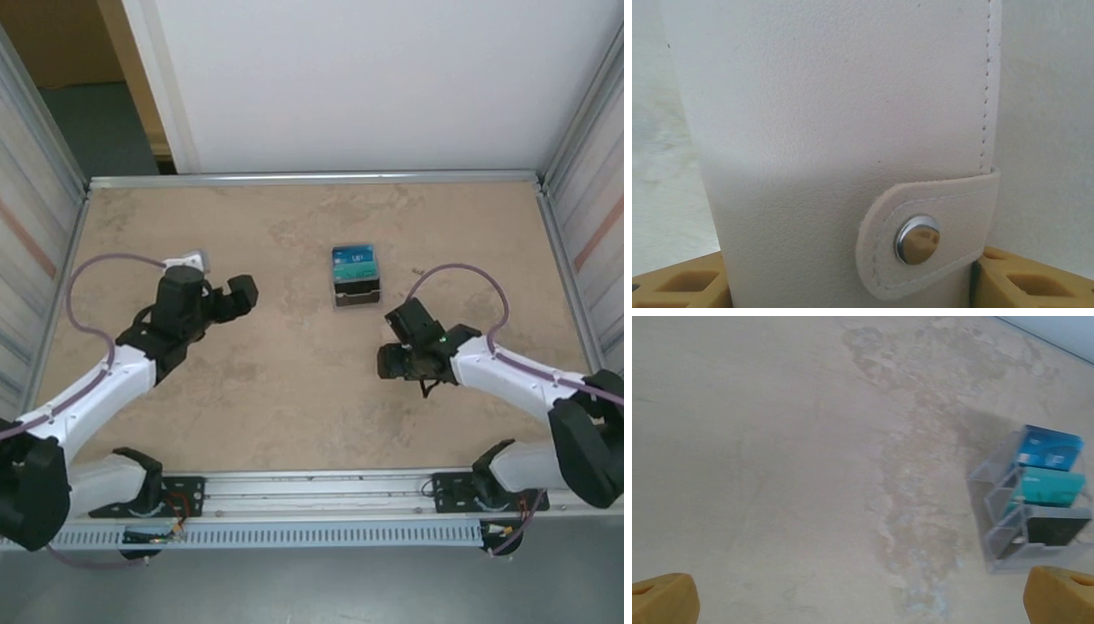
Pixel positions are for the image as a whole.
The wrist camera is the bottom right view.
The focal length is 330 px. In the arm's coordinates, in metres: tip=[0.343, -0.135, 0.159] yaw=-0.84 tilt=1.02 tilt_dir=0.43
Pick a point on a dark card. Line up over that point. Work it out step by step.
Dark card: at (1054, 528)
Spot straight below the gripper: (756, 614)
Offset right in the image ≈ 0.246 m
Offset up in the image ≈ 0.077 m
Image right, in the arm's axes = (cos(yaw), sin(yaw)) = (cos(-0.84), sin(-0.84)) = (0.667, -0.745)
Image up, in the arm's axes = (-sin(yaw), cos(yaw)) = (0.745, 0.667)
Move = offset right · image right + offset up · image up = 0.246 · (0.667, -0.745) + 0.077 · (0.745, 0.667) = (0.221, -0.132) m
New position = tip + move = (0.343, -0.135) + (0.221, -0.132) = (0.564, -0.267) m
Length of the move = √(0.221² + (-0.132)²) = 0.257 m
Already lined up (within 0.02 m)? 0.257 ≥ 0.02, so no
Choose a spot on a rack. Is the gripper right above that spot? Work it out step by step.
Rack: at (995, 507)
Spot straight below the gripper: (756, 614)
Offset right in the image ≈ 0.200 m
Offset up in the image ≈ 0.097 m
Image right, in the arm's axes = (cos(yaw), sin(yaw)) = (cos(-0.84), sin(-0.84)) = (0.667, -0.745)
Image up, in the arm's axes = (-sin(yaw), cos(yaw)) = (0.745, 0.667)
Move = offset right · image right + offset up · image up = 0.200 · (0.667, -0.745) + 0.097 · (0.745, 0.667) = (0.206, -0.084) m
New position = tip + move = (0.343, -0.135) + (0.206, -0.084) = (0.549, -0.219) m
Length of the move = √(0.206² + (-0.084)²) = 0.222 m
Lined up (within 0.02 m)? 0.222 ≥ 0.02, so no
